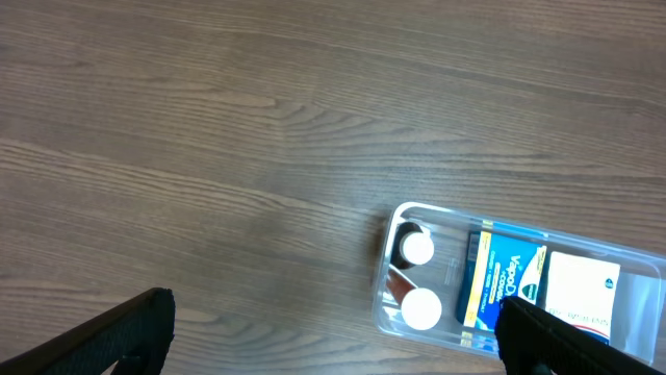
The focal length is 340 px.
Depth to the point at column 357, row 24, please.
461 millimetres.
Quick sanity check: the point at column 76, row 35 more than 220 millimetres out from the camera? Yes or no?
Yes.
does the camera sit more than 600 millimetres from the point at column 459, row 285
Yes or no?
No.
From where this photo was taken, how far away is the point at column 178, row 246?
420 millimetres.
